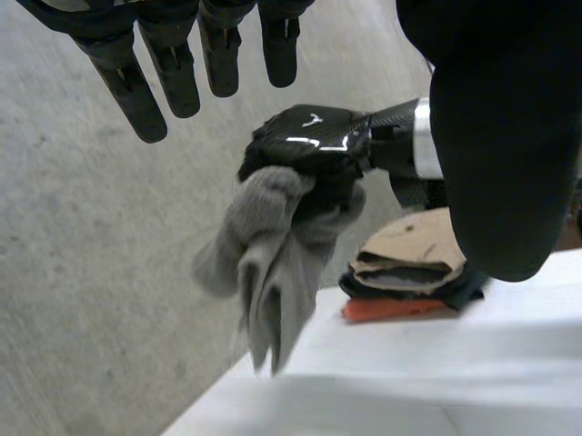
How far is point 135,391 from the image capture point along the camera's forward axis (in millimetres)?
642

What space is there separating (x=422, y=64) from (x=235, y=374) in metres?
2.41

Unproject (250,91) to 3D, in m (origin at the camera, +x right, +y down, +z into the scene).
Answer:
(-0.124, -0.391, 1.071)

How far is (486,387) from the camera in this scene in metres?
0.43

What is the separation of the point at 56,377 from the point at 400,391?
529mm

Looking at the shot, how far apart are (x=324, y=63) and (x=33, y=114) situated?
1.09 metres

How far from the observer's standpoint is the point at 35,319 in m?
0.56

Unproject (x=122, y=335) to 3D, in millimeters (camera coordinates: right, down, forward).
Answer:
(-310, 210, 649)

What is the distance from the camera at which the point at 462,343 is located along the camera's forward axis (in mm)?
524

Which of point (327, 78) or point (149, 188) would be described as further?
point (327, 78)

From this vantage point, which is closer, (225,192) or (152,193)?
(152,193)

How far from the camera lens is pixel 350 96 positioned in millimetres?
1529

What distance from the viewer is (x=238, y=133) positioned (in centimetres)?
99.2

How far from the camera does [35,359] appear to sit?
1.802 ft

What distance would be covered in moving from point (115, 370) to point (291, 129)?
21.77 inches

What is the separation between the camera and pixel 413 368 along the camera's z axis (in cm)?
51.8

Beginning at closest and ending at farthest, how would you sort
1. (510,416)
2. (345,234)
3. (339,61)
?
1. (510,416)
2. (345,234)
3. (339,61)

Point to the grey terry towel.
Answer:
(273,263)
